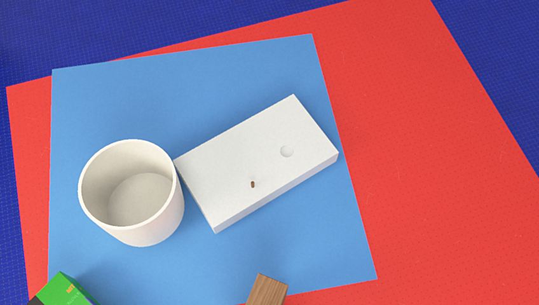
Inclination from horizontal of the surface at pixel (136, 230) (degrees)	90
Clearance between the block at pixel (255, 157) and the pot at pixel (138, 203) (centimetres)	0.8
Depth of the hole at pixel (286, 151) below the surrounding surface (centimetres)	0.4
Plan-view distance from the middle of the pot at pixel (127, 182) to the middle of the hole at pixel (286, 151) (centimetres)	21.9
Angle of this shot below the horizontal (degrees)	65
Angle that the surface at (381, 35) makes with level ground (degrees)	0
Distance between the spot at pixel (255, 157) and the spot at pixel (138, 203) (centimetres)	18.1
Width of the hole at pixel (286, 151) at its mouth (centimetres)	2.0
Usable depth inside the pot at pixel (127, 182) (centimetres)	9.4
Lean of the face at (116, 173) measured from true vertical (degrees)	3
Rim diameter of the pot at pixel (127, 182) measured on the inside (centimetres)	11.5
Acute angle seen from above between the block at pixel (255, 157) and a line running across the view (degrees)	33
